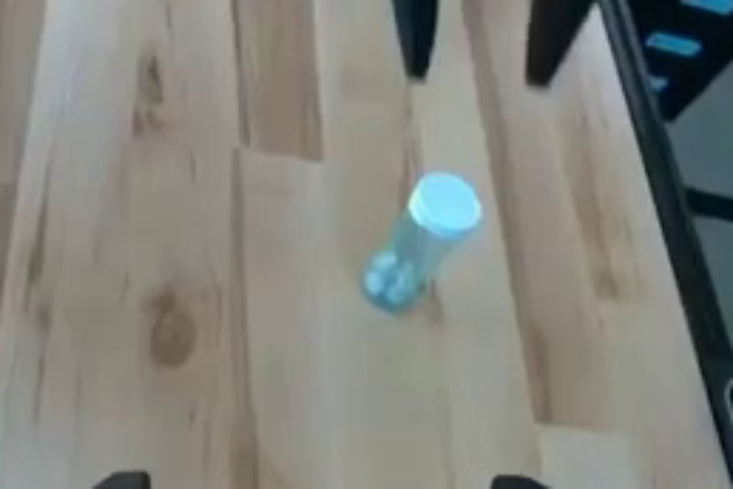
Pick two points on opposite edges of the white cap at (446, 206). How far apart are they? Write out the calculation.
Actual size ≈ 2.6 cm
Edges: (416, 191), (477, 221)
Apparent size = √((477 − 416)² + (221 − 191)²) = 68 px
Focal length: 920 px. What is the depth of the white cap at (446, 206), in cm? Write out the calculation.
Depth = focal length × actual size / apparent size = 920 × 2.6 / 68 = 35.2 cm
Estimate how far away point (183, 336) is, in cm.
35.8
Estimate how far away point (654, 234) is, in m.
0.462
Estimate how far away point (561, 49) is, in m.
0.284
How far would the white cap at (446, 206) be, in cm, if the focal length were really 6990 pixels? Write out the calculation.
Depth = focal length × actual size / apparent size = 6990 × 2.6 / 68 = 267.3 cm
